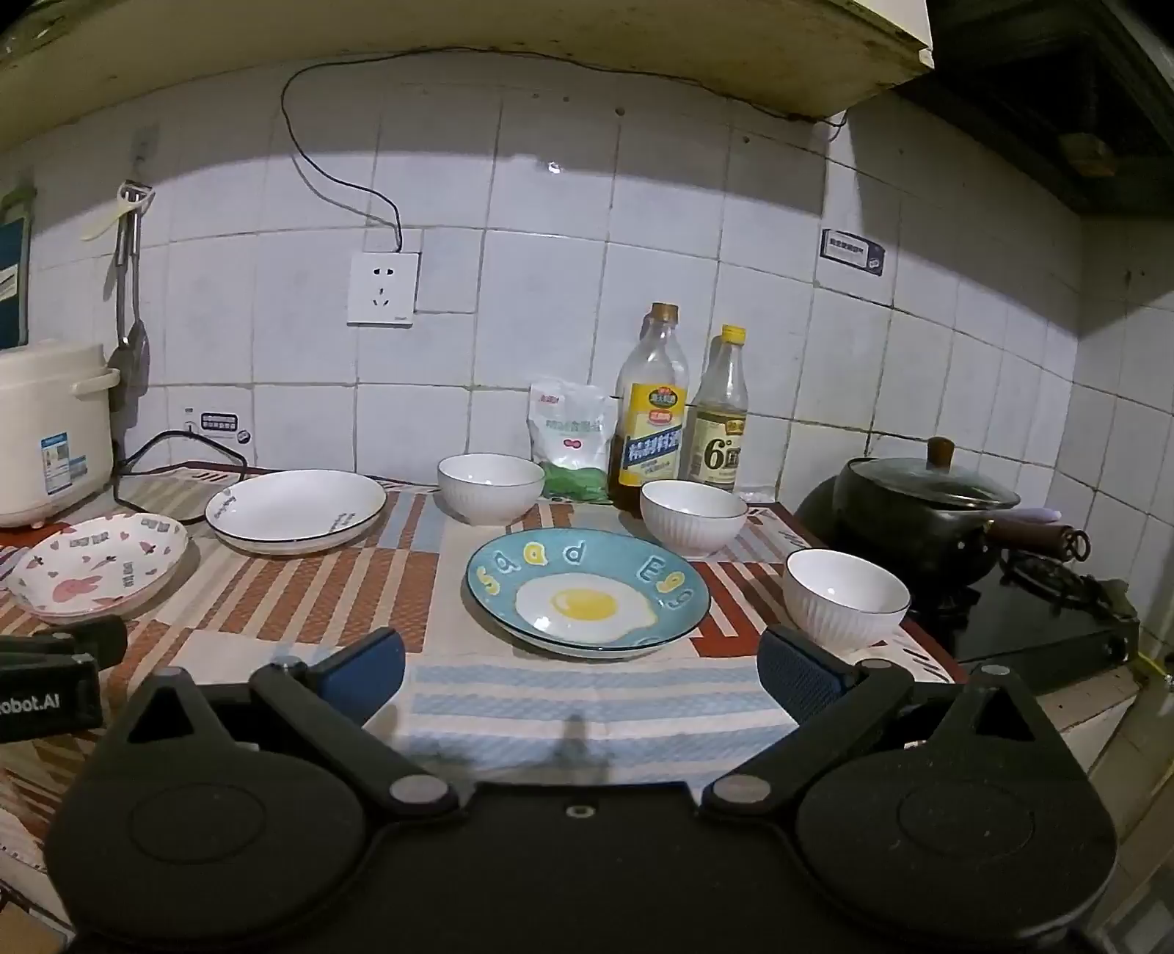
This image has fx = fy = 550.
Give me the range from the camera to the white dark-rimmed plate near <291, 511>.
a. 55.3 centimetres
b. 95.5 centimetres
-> a. 55.3 centimetres
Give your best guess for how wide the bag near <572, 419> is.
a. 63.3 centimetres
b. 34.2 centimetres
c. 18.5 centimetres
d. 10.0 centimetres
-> d. 10.0 centimetres
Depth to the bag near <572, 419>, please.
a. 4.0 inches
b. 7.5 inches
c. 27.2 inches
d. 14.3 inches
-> c. 27.2 inches
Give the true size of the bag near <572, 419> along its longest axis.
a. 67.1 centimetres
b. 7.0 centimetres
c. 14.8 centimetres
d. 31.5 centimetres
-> c. 14.8 centimetres
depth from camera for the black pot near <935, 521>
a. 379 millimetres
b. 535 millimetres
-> b. 535 millimetres
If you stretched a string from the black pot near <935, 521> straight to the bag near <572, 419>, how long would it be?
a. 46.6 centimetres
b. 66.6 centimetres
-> a. 46.6 centimetres
